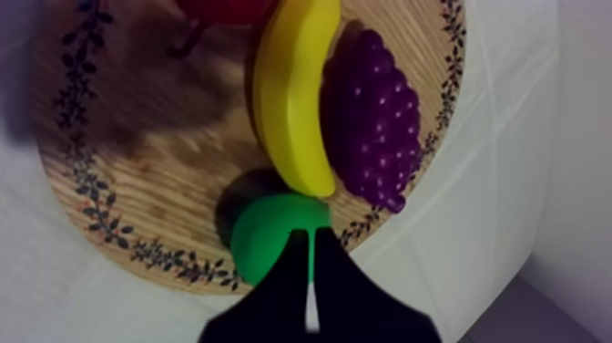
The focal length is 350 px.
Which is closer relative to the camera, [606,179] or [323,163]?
[323,163]

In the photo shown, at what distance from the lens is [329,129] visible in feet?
0.81

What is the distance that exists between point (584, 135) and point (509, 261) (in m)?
0.45

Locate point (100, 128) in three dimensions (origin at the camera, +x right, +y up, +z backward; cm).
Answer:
(-11.5, 2.6, -17.2)

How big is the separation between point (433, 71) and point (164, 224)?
25.6 cm

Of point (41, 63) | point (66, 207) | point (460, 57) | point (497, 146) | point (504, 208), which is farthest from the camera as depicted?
point (504, 208)

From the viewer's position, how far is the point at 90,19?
141 millimetres

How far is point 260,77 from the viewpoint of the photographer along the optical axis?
198 millimetres

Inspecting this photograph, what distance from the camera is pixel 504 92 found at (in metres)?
0.41

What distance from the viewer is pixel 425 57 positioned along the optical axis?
28.3 cm

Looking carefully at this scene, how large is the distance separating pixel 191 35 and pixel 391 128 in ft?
0.46

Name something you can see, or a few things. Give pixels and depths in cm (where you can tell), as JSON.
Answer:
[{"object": "purple grapes", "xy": [378, 129], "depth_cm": 22.7}, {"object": "yellow banana", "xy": [291, 101], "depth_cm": 19.8}, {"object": "round wooden board", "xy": [137, 155], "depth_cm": 19.5}, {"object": "small red fruit", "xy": [223, 8]}, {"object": "green pear", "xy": [268, 232], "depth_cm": 22.0}]

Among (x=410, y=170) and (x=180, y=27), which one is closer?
(x=180, y=27)

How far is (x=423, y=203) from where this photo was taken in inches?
15.73

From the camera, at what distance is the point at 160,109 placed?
19.2 cm

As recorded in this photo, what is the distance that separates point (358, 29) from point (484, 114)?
0.803ft

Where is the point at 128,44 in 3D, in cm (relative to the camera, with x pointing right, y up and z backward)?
(-9.4, 6.9, -16.2)

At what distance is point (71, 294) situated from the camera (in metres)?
0.20
